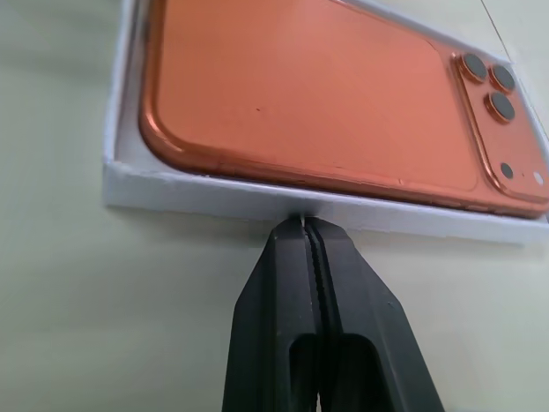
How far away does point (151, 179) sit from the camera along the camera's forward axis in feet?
0.255

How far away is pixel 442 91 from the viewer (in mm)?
148

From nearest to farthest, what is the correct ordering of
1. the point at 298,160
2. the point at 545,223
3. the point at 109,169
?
1. the point at 109,169
2. the point at 298,160
3. the point at 545,223

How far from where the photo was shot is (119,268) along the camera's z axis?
0.083m

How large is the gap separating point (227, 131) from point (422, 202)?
71mm

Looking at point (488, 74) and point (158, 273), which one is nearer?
point (158, 273)

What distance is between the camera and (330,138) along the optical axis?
102 millimetres

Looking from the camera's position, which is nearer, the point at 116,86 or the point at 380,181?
the point at 116,86

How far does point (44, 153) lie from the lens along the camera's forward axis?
0.085 meters

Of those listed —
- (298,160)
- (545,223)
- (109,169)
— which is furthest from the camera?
(545,223)

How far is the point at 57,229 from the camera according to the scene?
81 mm

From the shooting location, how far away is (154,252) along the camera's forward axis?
86 mm

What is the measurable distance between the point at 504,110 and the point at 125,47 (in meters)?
0.155

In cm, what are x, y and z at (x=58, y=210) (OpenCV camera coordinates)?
(-5.2, 0.1, 8.2)

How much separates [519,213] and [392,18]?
10.6cm

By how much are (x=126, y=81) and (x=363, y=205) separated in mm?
71

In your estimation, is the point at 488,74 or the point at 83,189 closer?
the point at 83,189

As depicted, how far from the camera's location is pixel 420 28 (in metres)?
0.164

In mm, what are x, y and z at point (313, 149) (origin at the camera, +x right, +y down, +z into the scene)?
(11, -16, 98)

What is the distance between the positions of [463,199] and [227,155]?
89mm

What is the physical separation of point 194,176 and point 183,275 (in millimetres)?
25

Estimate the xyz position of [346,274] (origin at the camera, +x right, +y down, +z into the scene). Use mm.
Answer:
(14, 13, 68)

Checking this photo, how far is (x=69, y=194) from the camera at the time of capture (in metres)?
0.084
